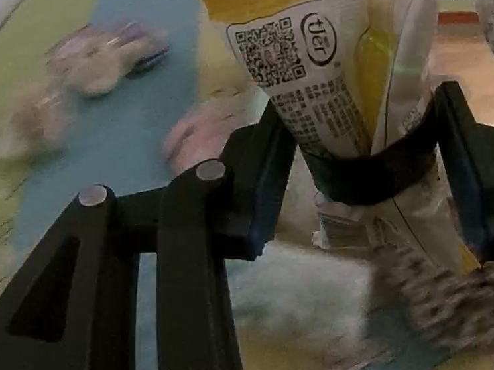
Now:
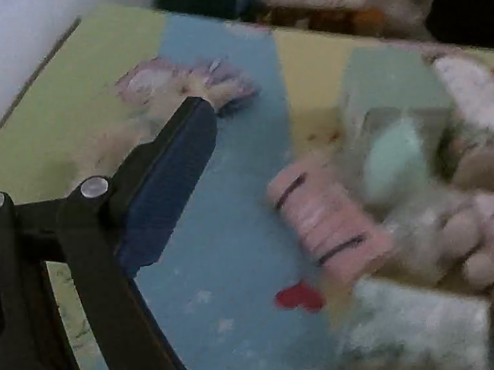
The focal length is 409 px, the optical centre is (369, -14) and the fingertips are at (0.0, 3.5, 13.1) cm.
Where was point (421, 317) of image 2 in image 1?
[287, 278]
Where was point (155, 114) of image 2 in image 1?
[71, 79]
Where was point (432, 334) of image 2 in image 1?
[297, 297]
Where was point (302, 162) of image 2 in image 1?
[201, 115]
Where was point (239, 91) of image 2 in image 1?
[149, 49]
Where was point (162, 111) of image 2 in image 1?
[76, 75]
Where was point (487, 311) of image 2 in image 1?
[369, 277]
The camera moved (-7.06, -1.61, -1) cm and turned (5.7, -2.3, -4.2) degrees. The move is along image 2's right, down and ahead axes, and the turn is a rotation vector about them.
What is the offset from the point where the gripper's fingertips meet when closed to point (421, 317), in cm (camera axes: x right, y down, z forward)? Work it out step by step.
In image 1: (287, 278)
Lens distortion: too large to triangulate
Depth by eye ≈ 15.6 cm
Right of the camera ≈ 2.6 cm
Down from the camera ≈ 16.8 cm
From the fingertips = (right, down, depth) - fingertips = (2.6, 16.8, 15.6) - (0.0, 3.5, 13.1) = (2.6, 13.3, 2.5) cm
Would closing now pinch that exact spot? no
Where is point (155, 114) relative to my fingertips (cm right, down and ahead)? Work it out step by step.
In image 1: (71, 79)
Lens distortion: too large to triangulate
Depth by eye ≈ 27.1 cm
Right of the camera ≈ -16.4 cm
Down from the camera ≈ 9.8 cm
From the fingertips = (right, down, depth) - fingertips = (-16.4, 9.8, 27.1) - (0.0, 3.5, 13.1) = (-16.4, 6.3, 14.0) cm
Would closing now pinch that exact spot? no
